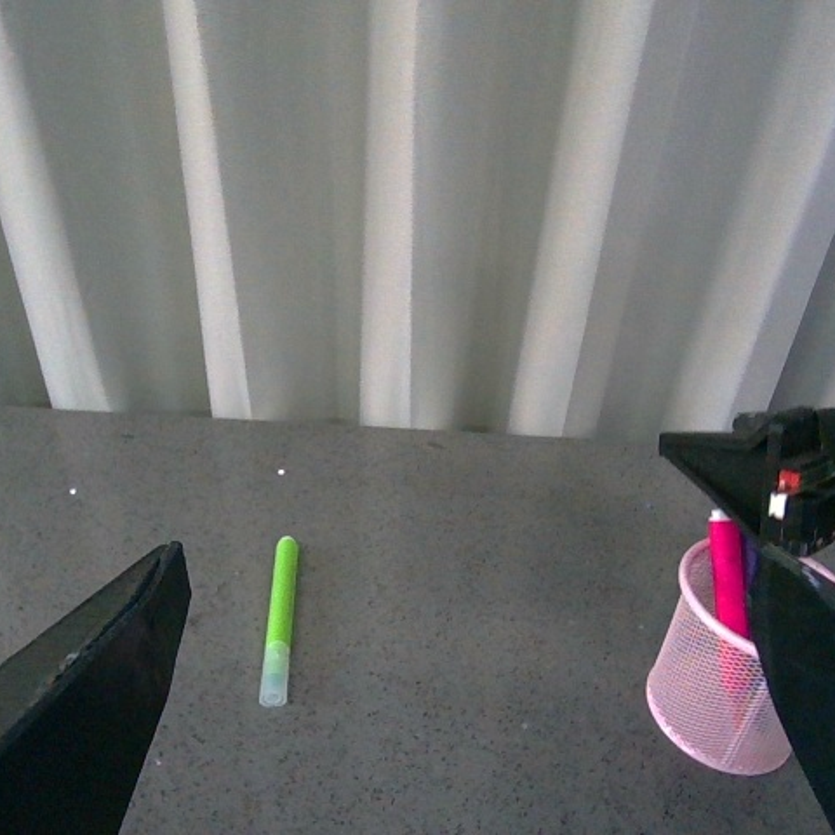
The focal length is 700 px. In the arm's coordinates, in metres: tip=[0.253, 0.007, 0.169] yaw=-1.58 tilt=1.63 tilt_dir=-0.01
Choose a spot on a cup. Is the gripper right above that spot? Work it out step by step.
Cup: at (703, 696)
Spot straight below the gripper: below the picture
Offset right in the picture ≈ 0.158 m
Offset up in the picture ≈ 0.179 m
Picture right, in the arm's axes = (cos(yaw), sin(yaw)) = (cos(-1.58), sin(-1.58)) = (-0.009, -1.000)
Picture up, in the arm's axes = (-sin(yaw), cos(yaw)) = (1.000, -0.009)
Move = offset right × picture right + offset up × picture up = 0.158 × (-0.009, -1.000) + 0.179 × (1.000, -0.009) = (0.178, -0.160) m
New position = tip + move = (0.253, 0.007) + (0.178, -0.160) = (0.431, -0.153) m
Length of the move = √(0.178² + (-0.160)²) = 0.239 m
Lined up (within 0.02 m)? 0.239 ≥ 0.02, so no
